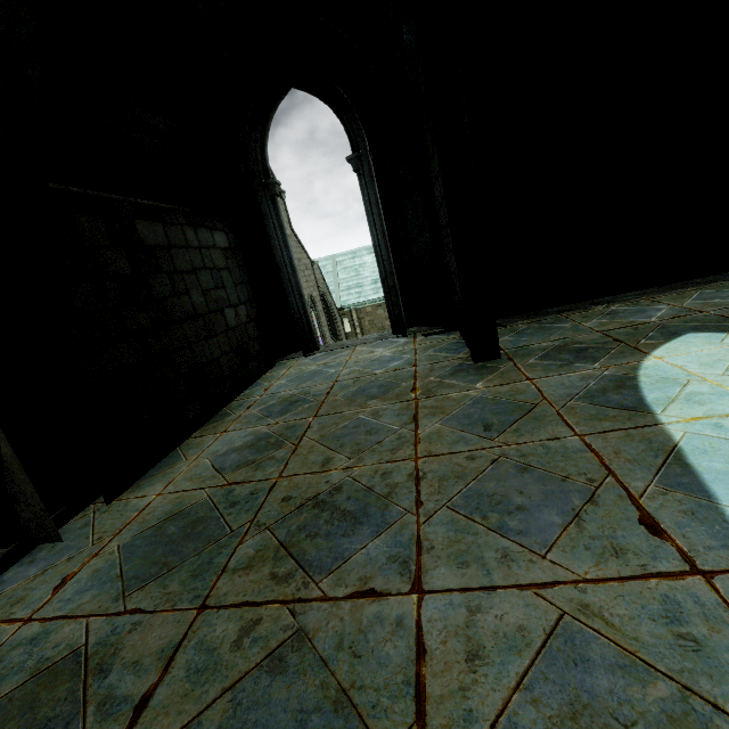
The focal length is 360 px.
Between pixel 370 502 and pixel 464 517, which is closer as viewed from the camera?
pixel 464 517

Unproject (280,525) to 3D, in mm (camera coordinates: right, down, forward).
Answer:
(-577, 1111, 2512)

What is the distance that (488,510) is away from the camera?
2180 millimetres

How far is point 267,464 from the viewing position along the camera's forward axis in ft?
11.2

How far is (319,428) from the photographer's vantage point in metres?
3.92

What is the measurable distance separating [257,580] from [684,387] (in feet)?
11.4

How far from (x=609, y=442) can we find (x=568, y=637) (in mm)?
1508

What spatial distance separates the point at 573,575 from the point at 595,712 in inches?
21.1

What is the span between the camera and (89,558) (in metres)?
2.67

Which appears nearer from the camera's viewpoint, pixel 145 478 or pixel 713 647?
pixel 713 647

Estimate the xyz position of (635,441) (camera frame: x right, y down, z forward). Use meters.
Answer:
(1.83, 0.52, 2.47)

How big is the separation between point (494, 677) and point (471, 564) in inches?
20.4

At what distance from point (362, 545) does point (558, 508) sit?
114 cm

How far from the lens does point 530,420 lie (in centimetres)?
304

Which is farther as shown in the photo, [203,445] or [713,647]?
[203,445]

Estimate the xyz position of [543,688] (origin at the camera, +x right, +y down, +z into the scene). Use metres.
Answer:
(0.64, 1.15, 1.29)

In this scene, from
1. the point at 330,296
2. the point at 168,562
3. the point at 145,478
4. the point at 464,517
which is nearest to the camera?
the point at 464,517

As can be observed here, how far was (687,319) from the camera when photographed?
4.41 metres

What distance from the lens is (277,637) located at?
1726 mm

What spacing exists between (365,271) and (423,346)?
3801cm

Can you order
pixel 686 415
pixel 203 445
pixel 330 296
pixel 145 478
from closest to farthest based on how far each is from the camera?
pixel 686 415, pixel 145 478, pixel 203 445, pixel 330 296

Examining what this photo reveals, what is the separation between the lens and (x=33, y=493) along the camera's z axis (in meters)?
2.86

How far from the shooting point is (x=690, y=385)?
297 cm
